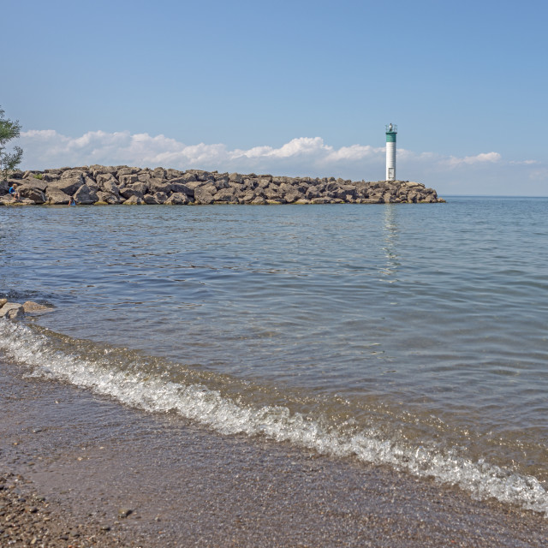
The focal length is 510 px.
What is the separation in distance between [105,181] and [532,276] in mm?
51419

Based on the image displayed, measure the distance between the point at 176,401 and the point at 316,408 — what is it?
1.37 m

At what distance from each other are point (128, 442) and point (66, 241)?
18.9m

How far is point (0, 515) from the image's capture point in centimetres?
294

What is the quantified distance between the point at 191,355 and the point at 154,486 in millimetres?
3030

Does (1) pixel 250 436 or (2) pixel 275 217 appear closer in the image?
(1) pixel 250 436

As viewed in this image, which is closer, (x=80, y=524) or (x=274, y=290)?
(x=80, y=524)

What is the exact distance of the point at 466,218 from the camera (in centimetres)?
4266

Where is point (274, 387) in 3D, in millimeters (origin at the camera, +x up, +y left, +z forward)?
(-1177, -4, 5316)

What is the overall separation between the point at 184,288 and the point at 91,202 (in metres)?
45.6

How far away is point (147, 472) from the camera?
3553 mm

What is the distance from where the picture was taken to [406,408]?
483 centimetres

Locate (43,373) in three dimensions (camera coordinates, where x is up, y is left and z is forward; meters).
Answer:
(-1.14, 2.63, 5.83)

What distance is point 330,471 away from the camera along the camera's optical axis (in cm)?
370

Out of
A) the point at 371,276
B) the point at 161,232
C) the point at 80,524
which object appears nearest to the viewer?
the point at 80,524

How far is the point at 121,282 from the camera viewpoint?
1186 centimetres

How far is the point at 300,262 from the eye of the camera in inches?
609

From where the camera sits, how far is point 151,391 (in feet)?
17.3

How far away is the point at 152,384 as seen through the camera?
17.9ft

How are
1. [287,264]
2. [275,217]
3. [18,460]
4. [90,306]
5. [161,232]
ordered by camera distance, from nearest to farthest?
[18,460]
[90,306]
[287,264]
[161,232]
[275,217]

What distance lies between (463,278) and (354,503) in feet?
32.9

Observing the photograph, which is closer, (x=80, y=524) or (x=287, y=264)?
(x=80, y=524)

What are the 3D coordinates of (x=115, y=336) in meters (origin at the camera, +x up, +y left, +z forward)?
(-0.88, 2.25, 7.25)
